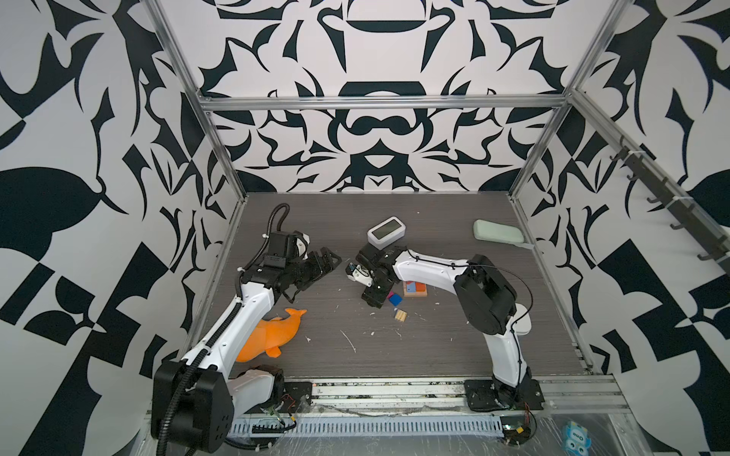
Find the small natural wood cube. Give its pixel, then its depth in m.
(400, 315), 0.883 m
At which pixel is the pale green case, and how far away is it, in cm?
(484, 230), 108.3 cm
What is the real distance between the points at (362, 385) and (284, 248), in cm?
44.2
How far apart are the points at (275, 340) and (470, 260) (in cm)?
57.0
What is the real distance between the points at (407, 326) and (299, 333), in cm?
32.5
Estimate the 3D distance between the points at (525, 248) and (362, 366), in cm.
70.9
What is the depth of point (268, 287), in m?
0.558
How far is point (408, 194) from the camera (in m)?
1.270
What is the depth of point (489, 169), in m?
1.191
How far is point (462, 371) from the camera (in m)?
0.802
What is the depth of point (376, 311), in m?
0.909
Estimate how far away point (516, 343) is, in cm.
60.1
